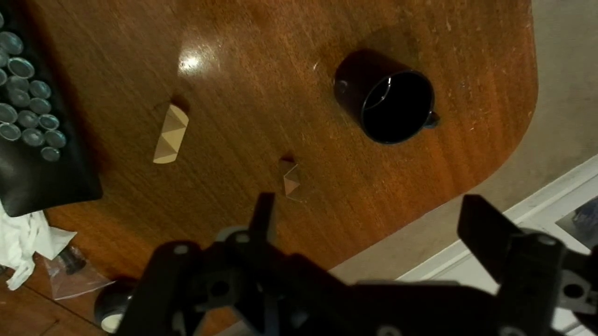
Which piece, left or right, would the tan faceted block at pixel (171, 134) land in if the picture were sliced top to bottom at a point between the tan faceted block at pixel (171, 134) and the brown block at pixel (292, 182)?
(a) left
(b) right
a
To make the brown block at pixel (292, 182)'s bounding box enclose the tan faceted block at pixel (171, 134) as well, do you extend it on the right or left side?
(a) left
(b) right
a
